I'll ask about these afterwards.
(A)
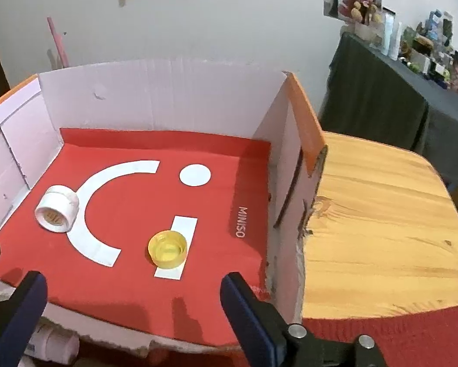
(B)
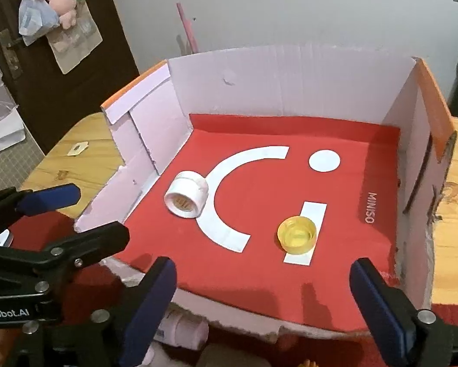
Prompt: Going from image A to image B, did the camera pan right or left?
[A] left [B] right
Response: A

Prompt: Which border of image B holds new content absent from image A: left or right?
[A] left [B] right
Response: A

